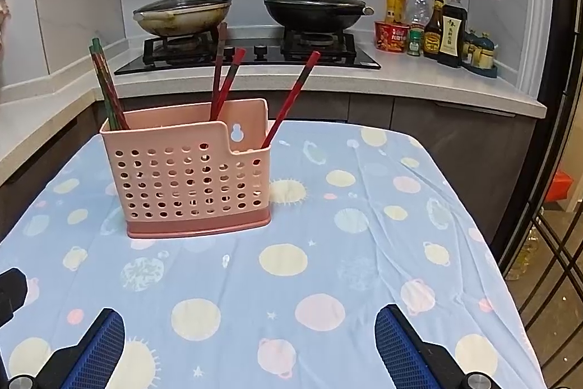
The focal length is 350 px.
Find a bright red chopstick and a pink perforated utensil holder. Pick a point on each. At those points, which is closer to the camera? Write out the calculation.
Bright red chopstick: at (315, 56), depth ≈ 34.0 cm
Pink perforated utensil holder: at (188, 173), depth ≈ 38.0 cm
Compare the depths: 34.0 < 38.0
Closer to the camera: bright red chopstick
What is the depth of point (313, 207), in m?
0.468
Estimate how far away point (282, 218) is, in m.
0.450
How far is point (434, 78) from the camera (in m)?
0.815
